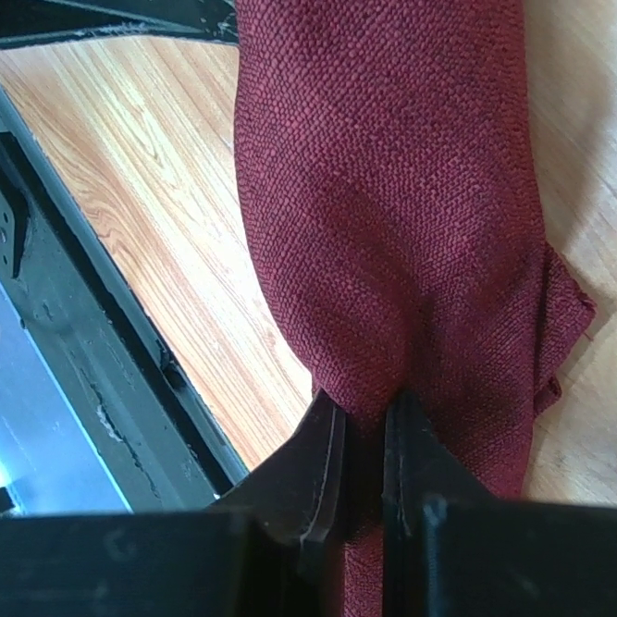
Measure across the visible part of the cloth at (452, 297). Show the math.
True size ≈ 6.2 cm
Edge pixels: (284, 336), (567, 271)
Size in the image = sqrt((567 - 284)^2 + (336 - 271)^2) = 290 px
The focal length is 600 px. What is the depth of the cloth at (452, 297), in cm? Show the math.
Depth = focal length * true size / size in the image = 600 * 6.2 / 290 = 12.8 cm
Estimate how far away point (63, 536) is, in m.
0.033
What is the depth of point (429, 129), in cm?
11.1
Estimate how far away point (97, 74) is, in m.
0.246
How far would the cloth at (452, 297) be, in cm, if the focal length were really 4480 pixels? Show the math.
Depth = focal length * true size / size in the image = 4480 * 6.2 / 290 = 95.8 cm
